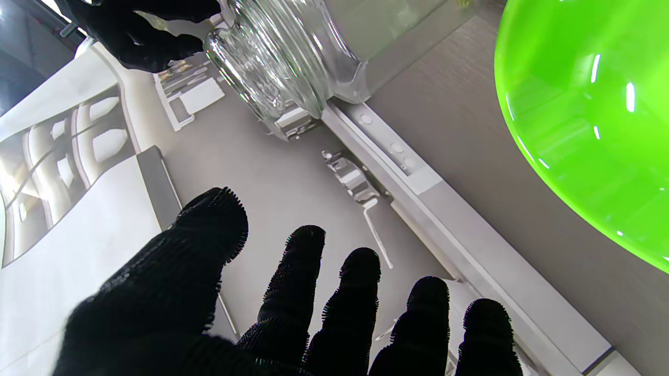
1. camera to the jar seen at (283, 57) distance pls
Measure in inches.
6.6 in.
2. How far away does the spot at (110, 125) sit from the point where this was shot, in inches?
28.0 in.
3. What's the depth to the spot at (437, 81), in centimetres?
32.2 cm.
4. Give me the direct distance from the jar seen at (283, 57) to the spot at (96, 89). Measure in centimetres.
96.6 cm.
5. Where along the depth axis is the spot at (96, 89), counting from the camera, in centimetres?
83.6 cm.
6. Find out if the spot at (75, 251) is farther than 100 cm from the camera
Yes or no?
No.
